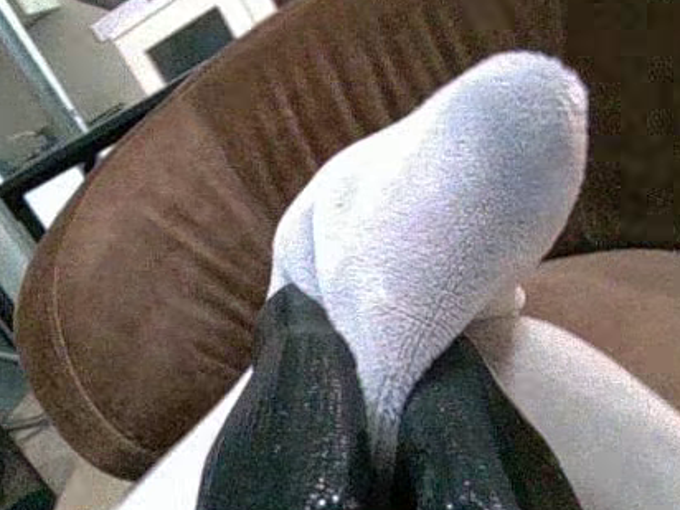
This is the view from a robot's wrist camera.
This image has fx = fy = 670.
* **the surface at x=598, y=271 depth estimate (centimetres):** 61.9
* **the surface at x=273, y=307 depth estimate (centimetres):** 8.2
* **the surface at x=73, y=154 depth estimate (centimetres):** 104.5
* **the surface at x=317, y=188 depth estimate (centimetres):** 8.8
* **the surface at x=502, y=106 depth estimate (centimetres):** 7.2
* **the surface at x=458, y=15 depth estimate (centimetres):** 66.7
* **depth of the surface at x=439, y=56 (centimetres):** 67.7
